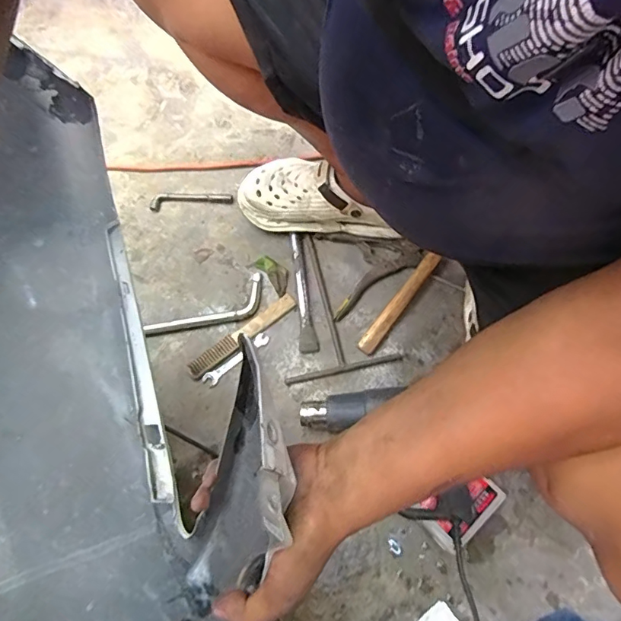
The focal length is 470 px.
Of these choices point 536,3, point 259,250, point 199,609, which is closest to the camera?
point 536,3

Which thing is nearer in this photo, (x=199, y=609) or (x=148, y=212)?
(x=199, y=609)

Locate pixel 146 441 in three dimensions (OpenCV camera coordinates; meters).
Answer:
(-0.156, 0.125, 0.448)

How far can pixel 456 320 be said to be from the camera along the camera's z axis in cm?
74.2

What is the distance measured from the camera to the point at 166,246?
80.8cm

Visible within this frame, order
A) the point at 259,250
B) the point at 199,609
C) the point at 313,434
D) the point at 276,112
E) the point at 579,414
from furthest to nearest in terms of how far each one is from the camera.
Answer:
the point at 259,250 → the point at 313,434 → the point at 276,112 → the point at 199,609 → the point at 579,414

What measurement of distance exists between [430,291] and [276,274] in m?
0.253

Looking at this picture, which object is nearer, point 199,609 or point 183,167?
point 199,609

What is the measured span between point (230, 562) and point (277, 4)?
51.0cm

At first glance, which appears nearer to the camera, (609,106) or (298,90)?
(609,106)

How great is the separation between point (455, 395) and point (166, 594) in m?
0.341

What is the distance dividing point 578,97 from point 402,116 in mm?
136

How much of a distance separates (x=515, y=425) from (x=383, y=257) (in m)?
0.515

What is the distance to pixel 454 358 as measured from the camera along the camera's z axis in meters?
0.338

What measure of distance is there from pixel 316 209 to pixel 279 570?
531 mm

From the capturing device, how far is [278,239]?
2.614 feet

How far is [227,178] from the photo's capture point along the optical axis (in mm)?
841

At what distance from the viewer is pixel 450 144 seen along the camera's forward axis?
11.82 inches

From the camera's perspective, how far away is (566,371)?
10.99 inches

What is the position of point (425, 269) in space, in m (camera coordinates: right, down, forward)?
(0.183, -0.066, 0.746)

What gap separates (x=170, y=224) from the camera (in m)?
0.821

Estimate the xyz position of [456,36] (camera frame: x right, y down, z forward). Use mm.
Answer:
(72, -136, 233)

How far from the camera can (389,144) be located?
33.3 cm
